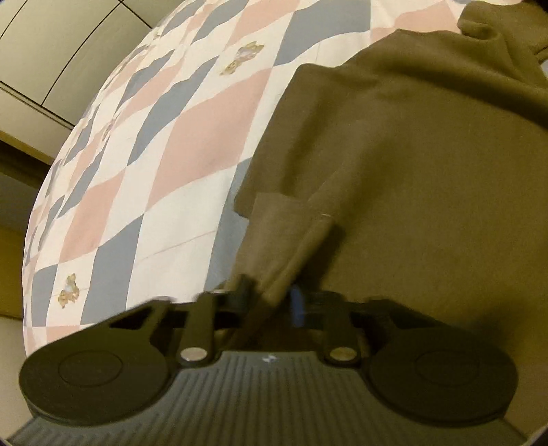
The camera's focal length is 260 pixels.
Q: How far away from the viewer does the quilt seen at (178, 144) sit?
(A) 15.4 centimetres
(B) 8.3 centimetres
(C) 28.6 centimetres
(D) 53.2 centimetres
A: (C)
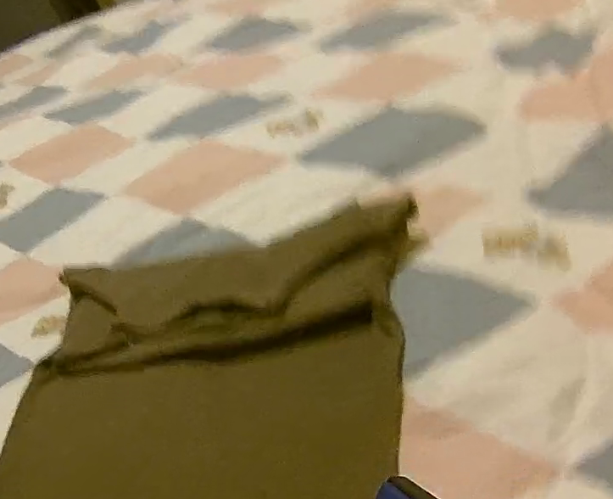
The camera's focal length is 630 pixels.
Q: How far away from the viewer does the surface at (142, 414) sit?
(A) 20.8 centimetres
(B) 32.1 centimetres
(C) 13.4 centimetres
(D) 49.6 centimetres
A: (D)
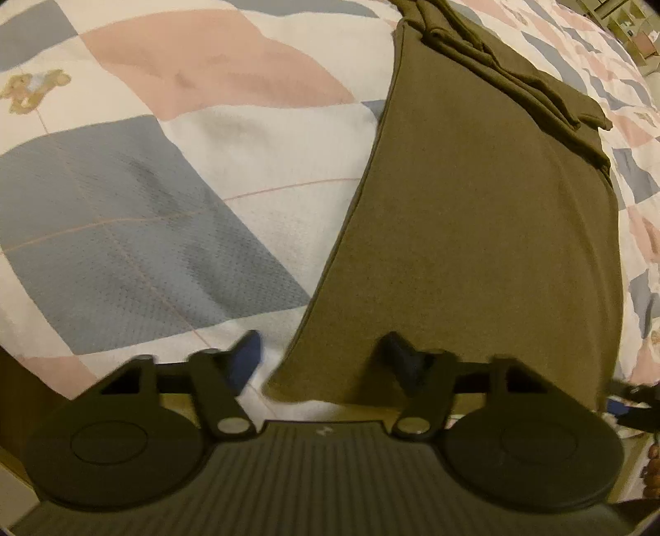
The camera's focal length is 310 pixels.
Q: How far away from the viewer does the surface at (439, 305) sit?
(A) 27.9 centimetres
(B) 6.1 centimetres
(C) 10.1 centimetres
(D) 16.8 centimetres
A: (D)
